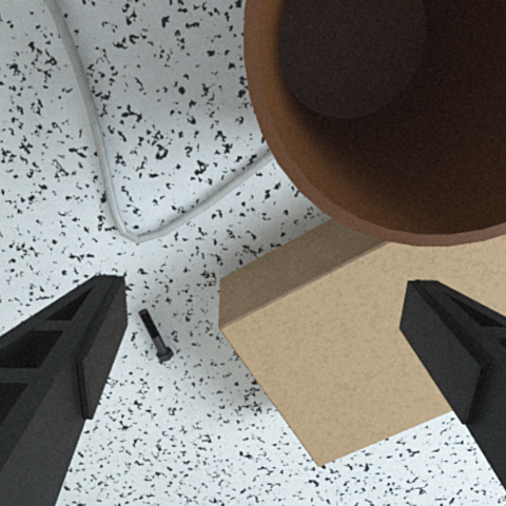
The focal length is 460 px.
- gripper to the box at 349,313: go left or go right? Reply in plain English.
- Hmm, right.
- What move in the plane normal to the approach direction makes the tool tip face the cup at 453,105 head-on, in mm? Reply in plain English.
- 67 mm right and 38 mm up, roughly.
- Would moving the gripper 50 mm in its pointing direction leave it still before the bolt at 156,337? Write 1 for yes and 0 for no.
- 1
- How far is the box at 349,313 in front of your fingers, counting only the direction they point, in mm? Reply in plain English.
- About 65 mm, forward only.
